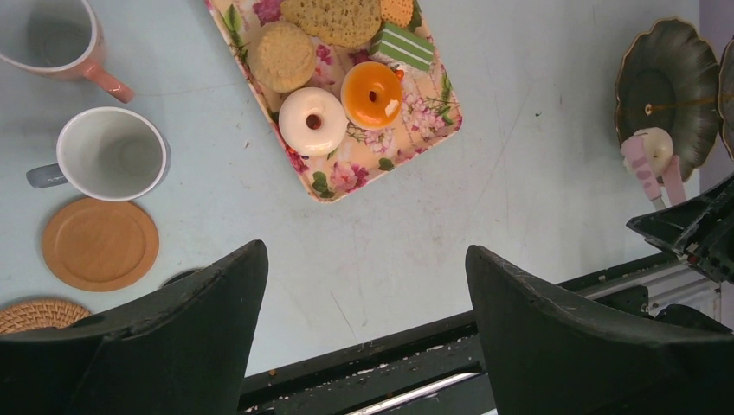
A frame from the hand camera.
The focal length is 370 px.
### Should someone who says the white donut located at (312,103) appears right of the gripper in the wrist camera view be corrected?
Yes

### Say the orange round coaster located at (100,233) is blown leftward. Does it drift toward the middle or the edge of the image?
The edge

